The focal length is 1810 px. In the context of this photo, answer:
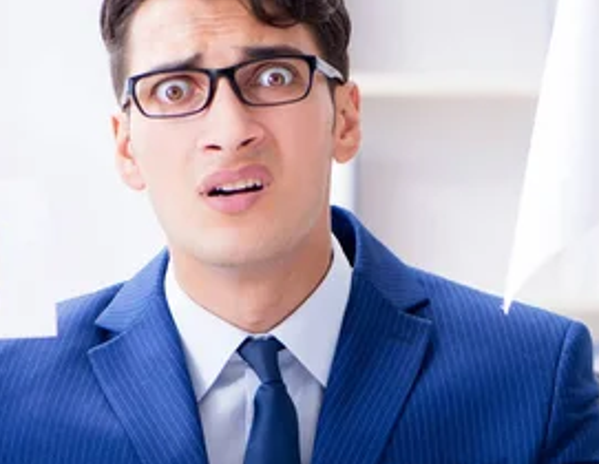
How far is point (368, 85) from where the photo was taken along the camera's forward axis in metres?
3.88

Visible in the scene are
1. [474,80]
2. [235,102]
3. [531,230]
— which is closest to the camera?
[531,230]

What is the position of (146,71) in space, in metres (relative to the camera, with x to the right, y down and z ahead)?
(-0.17, -0.18, 2.01)

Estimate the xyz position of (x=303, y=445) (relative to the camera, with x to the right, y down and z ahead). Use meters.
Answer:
(0.00, 0.23, 1.96)

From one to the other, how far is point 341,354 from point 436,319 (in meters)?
0.14

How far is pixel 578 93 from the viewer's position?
4.76ft

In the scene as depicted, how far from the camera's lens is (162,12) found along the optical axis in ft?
6.66

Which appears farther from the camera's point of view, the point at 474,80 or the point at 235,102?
the point at 474,80

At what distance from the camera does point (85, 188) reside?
409 cm

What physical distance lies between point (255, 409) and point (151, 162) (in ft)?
0.99

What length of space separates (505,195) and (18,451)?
2266 millimetres

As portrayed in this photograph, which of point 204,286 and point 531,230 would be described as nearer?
point 531,230

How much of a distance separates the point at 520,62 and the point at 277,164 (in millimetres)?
2193

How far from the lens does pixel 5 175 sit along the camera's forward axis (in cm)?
404

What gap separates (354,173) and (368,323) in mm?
2001

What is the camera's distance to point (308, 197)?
201 centimetres

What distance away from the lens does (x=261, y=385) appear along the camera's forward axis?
1951 millimetres

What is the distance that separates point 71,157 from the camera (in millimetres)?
4094

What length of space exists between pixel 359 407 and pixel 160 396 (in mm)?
216

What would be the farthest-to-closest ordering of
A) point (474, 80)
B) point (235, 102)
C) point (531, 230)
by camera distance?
point (474, 80) > point (235, 102) > point (531, 230)

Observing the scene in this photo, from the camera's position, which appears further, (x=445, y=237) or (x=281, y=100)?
(x=445, y=237)

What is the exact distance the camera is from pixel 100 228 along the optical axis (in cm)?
408

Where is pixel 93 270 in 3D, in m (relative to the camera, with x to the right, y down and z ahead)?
(-0.46, 0.09, 4.07)
